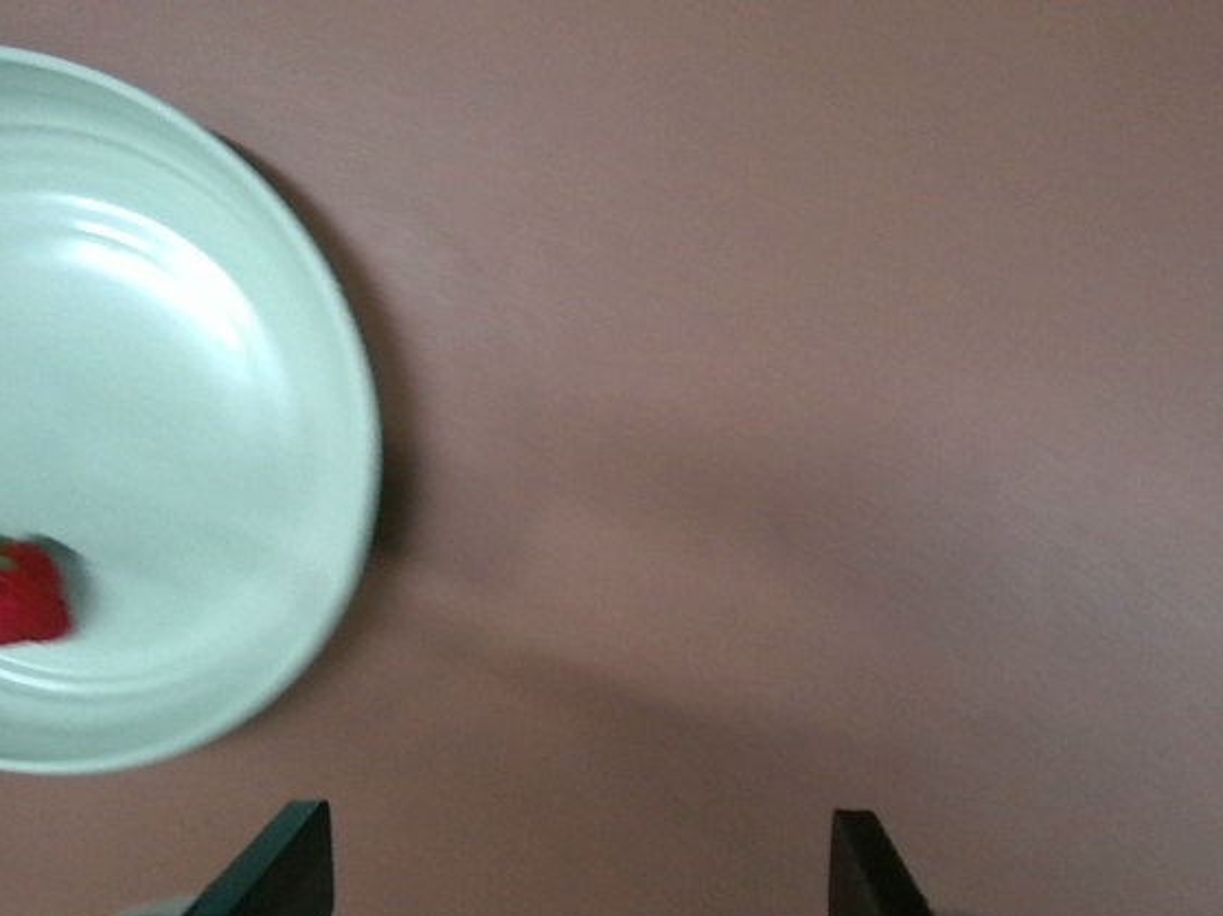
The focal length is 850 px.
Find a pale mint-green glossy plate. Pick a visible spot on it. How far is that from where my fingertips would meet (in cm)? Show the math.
Where the fingertips would meet: pixel (582, 856), depth ≈ 16.4 cm
Pale mint-green glossy plate: pixel (150, 382), depth ≈ 25.1 cm
Forward = object depth - fingertip depth = 25.1 - 16.4 = 8.7 cm
Right of the fingertips ≈ -13.5 cm
Down from the fingertips ≈ -10.8 cm
Distance = sqrt(forward^2 + right^2 + down^2) = sqrt(8.7^2 + (-13.5)^2 + (-10.8)^2) = 19.4 cm
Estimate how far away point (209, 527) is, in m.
0.260
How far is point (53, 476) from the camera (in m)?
0.256
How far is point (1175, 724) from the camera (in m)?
0.286
